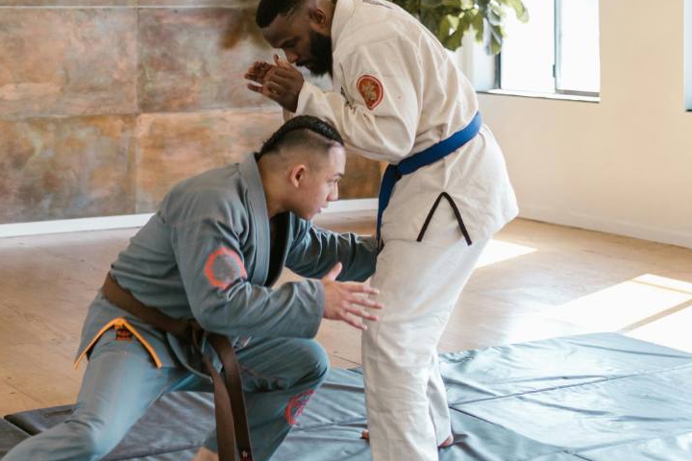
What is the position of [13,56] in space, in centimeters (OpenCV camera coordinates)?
(-182, -96, 715)

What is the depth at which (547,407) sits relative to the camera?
382cm

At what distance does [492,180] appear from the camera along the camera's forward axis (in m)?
2.99

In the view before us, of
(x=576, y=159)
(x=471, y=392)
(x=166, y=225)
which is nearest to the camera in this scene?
(x=166, y=225)

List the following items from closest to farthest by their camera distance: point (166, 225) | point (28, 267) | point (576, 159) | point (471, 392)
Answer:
1. point (166, 225)
2. point (471, 392)
3. point (28, 267)
4. point (576, 159)

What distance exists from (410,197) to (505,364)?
151 centimetres

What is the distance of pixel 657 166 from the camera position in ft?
22.7

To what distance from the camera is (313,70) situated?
9.89 feet

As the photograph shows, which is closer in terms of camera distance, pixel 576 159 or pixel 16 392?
pixel 16 392

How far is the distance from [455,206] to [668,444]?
39.7 inches

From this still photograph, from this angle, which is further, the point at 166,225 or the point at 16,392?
the point at 16,392

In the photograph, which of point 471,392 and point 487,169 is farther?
point 471,392

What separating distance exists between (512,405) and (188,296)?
59.1 inches

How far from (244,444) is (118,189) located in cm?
491

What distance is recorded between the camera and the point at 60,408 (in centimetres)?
378

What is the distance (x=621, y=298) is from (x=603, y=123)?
1.92m

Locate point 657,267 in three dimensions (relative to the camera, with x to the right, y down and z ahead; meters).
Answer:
(1.48, 0.18, 6.22)

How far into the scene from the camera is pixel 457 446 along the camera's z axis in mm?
3453

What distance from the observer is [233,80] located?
307 inches

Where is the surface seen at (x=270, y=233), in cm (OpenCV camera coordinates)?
(-16, 1, 284)

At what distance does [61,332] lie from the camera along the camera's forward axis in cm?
490

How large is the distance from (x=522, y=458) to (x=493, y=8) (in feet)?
15.1

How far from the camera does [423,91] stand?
290cm
